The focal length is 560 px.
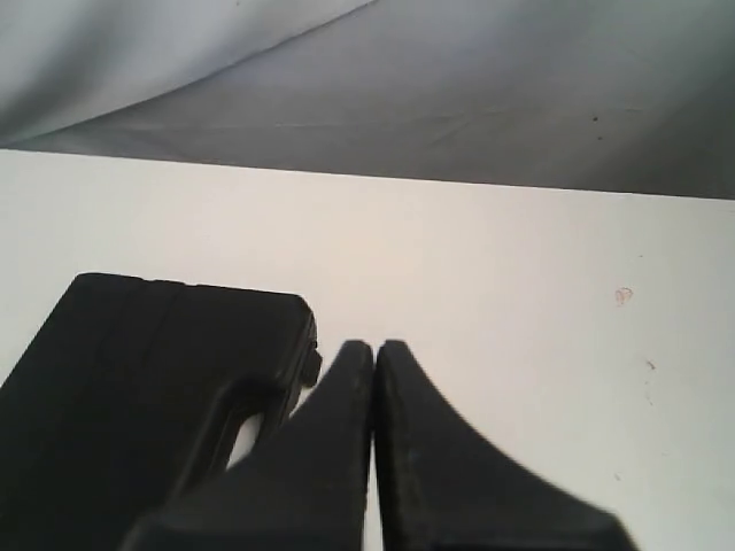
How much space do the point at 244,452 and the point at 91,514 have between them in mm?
111

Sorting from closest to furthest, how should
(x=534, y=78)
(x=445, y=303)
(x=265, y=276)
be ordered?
(x=445, y=303) → (x=265, y=276) → (x=534, y=78)

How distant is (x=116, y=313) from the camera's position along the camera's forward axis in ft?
1.56

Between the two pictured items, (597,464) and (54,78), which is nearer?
(597,464)

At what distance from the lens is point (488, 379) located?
0.47 m

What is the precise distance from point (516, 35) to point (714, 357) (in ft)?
1.65

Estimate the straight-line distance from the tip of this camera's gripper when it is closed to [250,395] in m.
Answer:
0.33

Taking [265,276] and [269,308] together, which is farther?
[265,276]

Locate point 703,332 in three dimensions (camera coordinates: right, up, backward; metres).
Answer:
(0.285, -0.067, -0.485)

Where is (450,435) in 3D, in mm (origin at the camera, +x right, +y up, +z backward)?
(12, -25, -79)

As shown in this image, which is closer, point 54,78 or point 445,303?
point 445,303

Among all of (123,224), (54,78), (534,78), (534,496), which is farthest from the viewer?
(54,78)

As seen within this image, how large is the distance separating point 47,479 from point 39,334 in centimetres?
13.4

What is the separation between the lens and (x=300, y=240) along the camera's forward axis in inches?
23.20

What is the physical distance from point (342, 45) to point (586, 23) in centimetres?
33.5

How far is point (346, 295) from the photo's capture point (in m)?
0.54

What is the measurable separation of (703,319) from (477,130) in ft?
1.66

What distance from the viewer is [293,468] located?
68 mm

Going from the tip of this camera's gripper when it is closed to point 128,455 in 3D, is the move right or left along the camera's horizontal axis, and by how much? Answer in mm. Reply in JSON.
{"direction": "left", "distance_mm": 165}

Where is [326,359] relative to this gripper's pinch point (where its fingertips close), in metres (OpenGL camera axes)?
(-0.036, -0.060, -0.373)

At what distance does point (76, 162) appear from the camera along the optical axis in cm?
70.7

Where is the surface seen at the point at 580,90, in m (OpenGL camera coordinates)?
(0.311, 0.237, -0.829)

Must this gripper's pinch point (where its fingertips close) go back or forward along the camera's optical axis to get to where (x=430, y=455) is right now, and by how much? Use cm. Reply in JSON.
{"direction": "back", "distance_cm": 4.8}

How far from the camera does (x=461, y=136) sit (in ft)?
3.04

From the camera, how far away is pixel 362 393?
0.305 feet

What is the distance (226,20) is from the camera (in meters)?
0.82

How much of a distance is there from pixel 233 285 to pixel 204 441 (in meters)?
0.19
